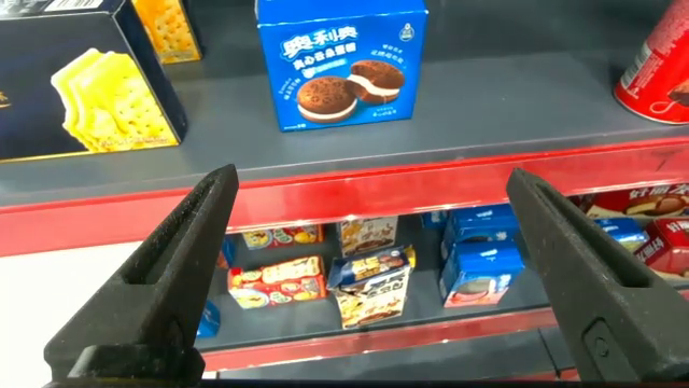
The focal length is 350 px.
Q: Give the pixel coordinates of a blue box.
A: [342, 65]
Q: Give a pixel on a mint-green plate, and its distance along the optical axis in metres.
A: The camera can't see the mint-green plate from here.
